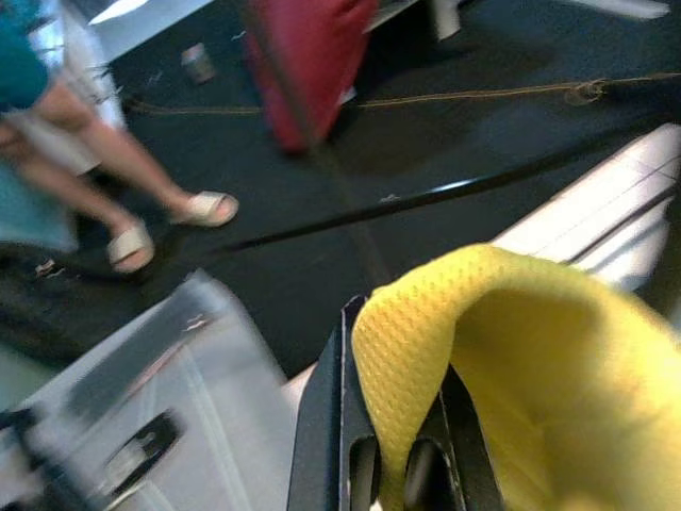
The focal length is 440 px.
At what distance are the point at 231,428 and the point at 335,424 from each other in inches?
21.49

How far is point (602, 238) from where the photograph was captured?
91.3cm

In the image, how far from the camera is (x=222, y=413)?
1.880 feet

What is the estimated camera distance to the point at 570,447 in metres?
0.085

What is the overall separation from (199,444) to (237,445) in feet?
0.177

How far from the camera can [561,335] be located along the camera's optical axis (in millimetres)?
77

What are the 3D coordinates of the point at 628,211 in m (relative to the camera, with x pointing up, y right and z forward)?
(0.104, 0.622, 0.930)

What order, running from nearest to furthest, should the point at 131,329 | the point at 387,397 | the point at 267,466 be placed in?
the point at 387,397
the point at 267,466
the point at 131,329

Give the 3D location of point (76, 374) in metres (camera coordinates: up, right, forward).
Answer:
(-0.185, -0.427, 0.689)

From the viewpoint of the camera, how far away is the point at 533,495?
9.6cm

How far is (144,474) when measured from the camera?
1.784 ft

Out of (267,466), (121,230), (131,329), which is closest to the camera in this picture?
(267,466)

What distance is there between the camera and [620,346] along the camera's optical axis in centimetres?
7.4

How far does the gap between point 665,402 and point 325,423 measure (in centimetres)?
5.7

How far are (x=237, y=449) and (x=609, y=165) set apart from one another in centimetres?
100.2

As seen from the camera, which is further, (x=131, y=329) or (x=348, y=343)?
(x=131, y=329)

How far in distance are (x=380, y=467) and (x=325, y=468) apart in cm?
1.0

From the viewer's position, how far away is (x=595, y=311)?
7.3cm

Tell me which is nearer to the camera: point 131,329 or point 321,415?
point 321,415

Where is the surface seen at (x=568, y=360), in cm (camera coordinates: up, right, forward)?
(-1.9, 4.1, 7.8)

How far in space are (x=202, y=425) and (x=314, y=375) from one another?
559mm

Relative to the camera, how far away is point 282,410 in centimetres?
57.4
